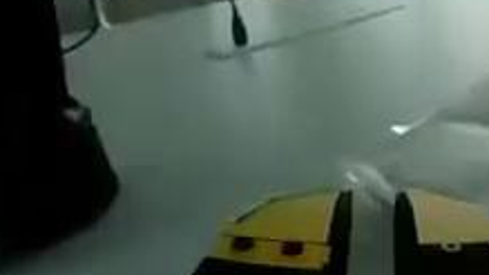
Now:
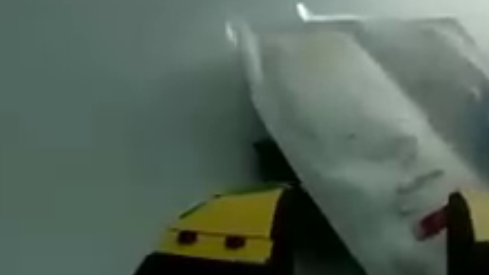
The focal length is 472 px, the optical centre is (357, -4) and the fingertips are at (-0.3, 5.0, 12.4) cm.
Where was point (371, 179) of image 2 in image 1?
out of view
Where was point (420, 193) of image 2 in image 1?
out of view
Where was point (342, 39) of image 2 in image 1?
[442, 127]
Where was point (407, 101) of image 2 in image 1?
out of view
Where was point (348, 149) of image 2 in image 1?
[479, 192]
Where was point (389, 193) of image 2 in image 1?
out of view
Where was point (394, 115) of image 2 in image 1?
out of view
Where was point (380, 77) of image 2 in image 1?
[482, 131]
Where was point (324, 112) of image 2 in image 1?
[449, 181]
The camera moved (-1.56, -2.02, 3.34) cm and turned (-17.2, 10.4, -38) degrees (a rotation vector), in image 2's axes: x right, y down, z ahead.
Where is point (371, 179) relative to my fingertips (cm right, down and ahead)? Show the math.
Match in image 1: out of view, so can't triangulate
Depth by eye ~ 13.8 cm
Right of the camera ~ 0.4 cm
Down from the camera ~ 5.7 cm
From the fingertips = (right, down, depth) - fingertips = (0.4, 5.7, 13.8) - (-0.3, 5.0, 12.4) = (0.7, 0.7, 1.4) cm
Between the fingers? maybe
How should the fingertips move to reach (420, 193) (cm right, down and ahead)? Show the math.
Match in image 1: out of view, so can't triangulate
Depth by eye ~ 13.9 cm
Right of the camera ~ 2.0 cm
Down from the camera ~ 6.2 cm
From the fingertips = (right, down, depth) - fingertips = (2.0, 6.2, 13.9) - (-0.3, 5.0, 12.4) = (2.3, 1.2, 1.5) cm
Between the fingers? maybe
